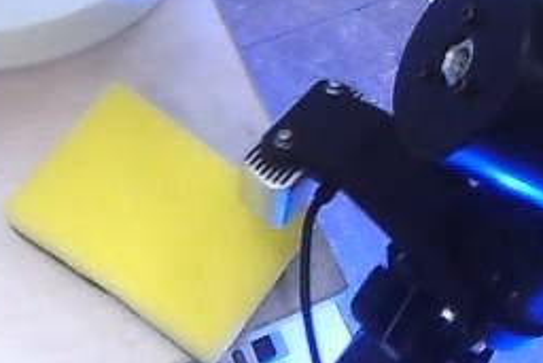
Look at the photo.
If this photo were rotated a quarter turn anticlockwise, which part would the yellow cleaning sponge end up in, bottom or top?
1) bottom
2) top

1

If the yellow cleaning sponge were pushed sideways toward the image's middle, would it go left or right?
1) right
2) left

1

